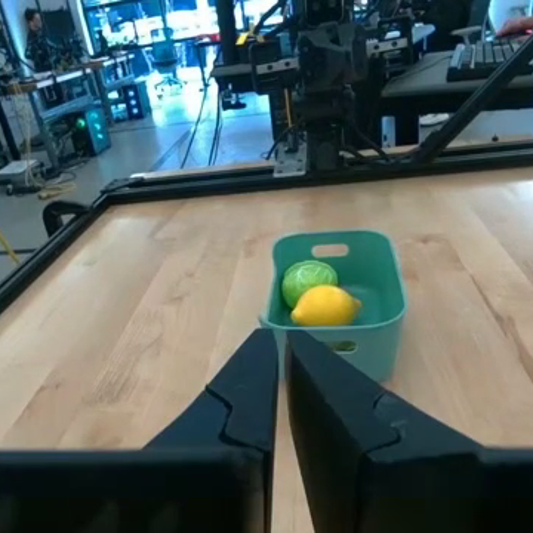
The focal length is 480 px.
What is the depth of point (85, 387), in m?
0.39
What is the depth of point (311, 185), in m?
0.75
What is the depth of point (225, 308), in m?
0.47
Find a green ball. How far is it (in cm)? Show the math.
Location: (308, 279)
Edges: (281, 293), (330, 265)
Apparent size = √((330 − 281)² + (293 − 265)²) = 56 px
Physical size ≈ 4.9 cm
Distance from the camera = focal length × physical size / apparent size = 480 × 4.9 / 56 = 42.0 cm
